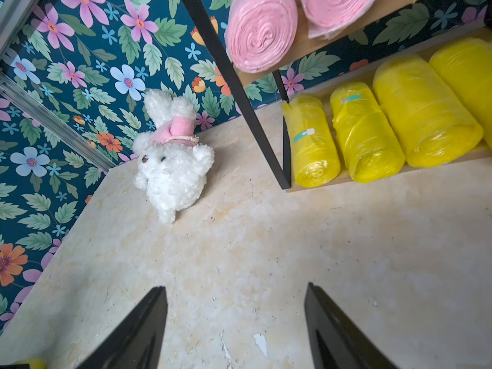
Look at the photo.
Q: Up or down, and how much, to bring the fingers in line with the outermost yellow roll at (438, 131) in the wrist camera picture? A rough figure will do. Spell it out.
A: Four centimetres up
Q: On which side, left or right, of the fingers is the outermost yellow roll at (438, 131)?
A: Right
Q: how far do the fingers have to go forward to get to the outermost yellow roll at (438, 131)
A rough figure will do. Spell it out.
A: Thirteen centimetres
